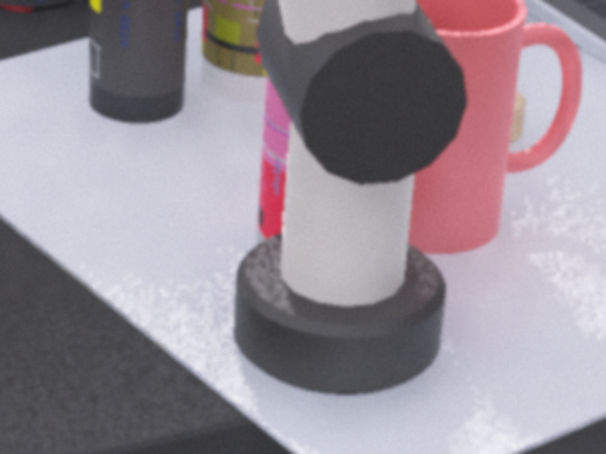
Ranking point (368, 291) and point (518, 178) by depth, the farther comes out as point (518, 178).
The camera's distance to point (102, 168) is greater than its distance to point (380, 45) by 9.1 inches.
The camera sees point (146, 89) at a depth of 47.2 inches.
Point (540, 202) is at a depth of 45.8 inches.
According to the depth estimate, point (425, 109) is 37.6 inches from the camera.
